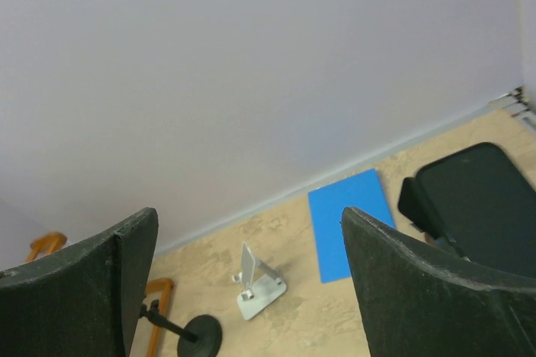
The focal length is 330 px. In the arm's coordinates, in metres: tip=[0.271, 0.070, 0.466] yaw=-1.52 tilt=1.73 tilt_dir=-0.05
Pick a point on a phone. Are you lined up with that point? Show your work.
Phone: pixel (490, 201)
Going straight down, the gripper lands: below the image
Error right in the image: about 0.120 m
Error up in the image: about 0.076 m
Image right, in the arm's axes = (cos(yaw), sin(yaw)) = (cos(-1.52), sin(-1.52)) = (0.051, -0.999)
Image up, in the arm's axes = (-sin(yaw), cos(yaw)) = (0.999, 0.051)
Move = error right * image right + error up * image up = 0.120 * (0.051, -0.999) + 0.076 * (0.999, 0.051) = (0.082, -0.116) m
New position = tip + move = (0.271, 0.070) + (0.082, -0.116) = (0.353, -0.046) m
Distance to move = sqrt(0.082^2 + (-0.116)^2) = 0.142 m
Lined up (within 0.02 m)? 0.142 >= 0.02, so no
